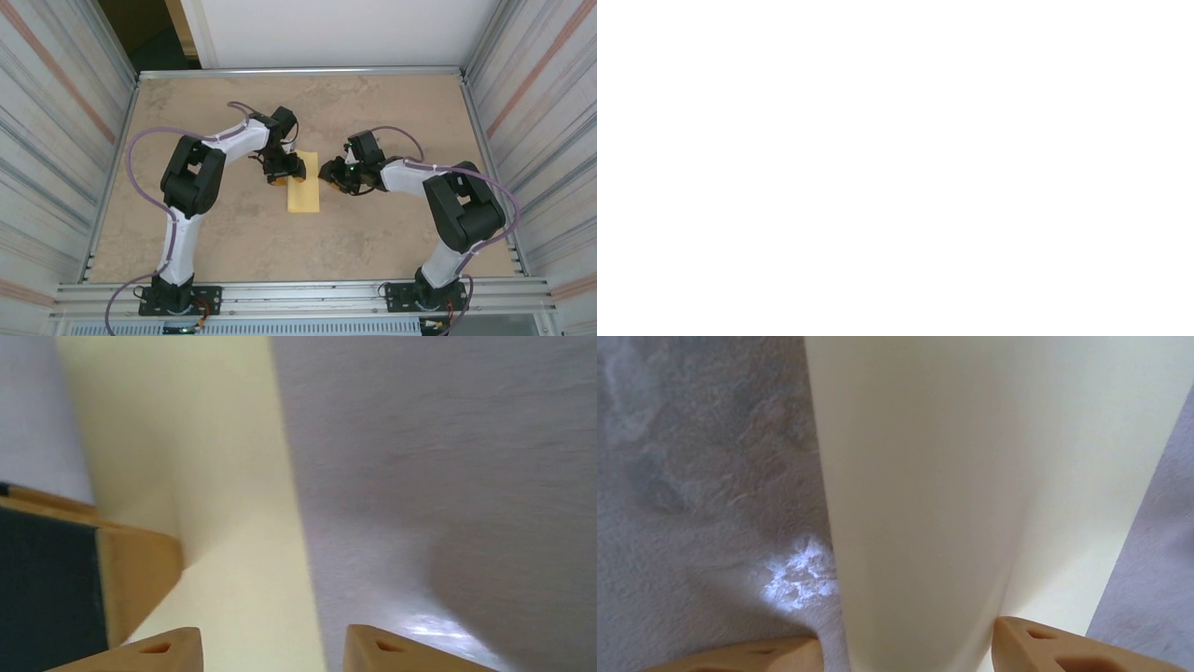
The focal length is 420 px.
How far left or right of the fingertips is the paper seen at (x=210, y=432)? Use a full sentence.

Lining my fingers up with the paper seen at (x=210, y=432) takes a sideways move of 2.2 cm to the left.

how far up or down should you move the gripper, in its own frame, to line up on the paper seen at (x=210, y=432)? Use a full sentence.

According to the wrist camera, the paper seen at (x=210, y=432) sits relative to the claw's center line at 2.7 cm up.

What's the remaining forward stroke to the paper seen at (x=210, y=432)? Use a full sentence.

Counting only the direction the gripper points, the paper seen at (x=210, y=432) is ahead of the jaw tips by 6.6 cm.

